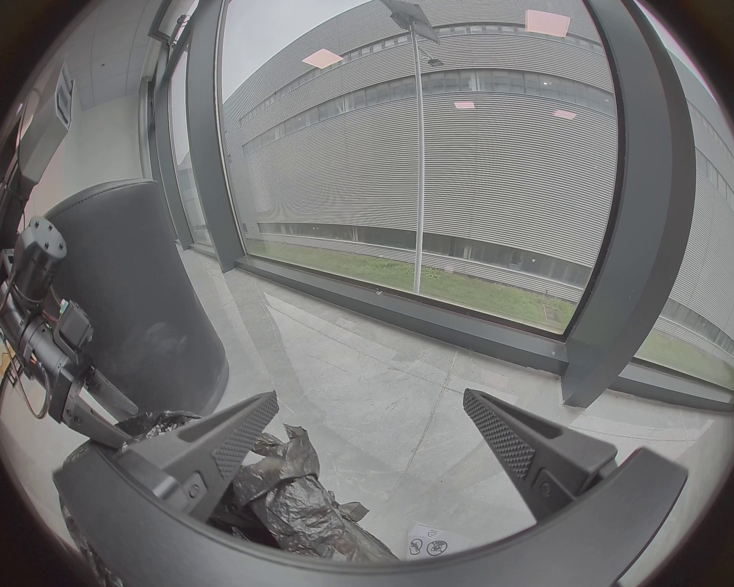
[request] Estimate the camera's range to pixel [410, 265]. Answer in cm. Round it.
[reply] 47
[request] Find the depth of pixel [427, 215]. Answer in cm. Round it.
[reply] 40
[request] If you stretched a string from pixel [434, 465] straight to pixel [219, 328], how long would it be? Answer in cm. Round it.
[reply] 61
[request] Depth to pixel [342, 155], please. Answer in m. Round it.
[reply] 0.43
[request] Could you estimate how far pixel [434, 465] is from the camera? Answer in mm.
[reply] 204
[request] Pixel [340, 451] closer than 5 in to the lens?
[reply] no
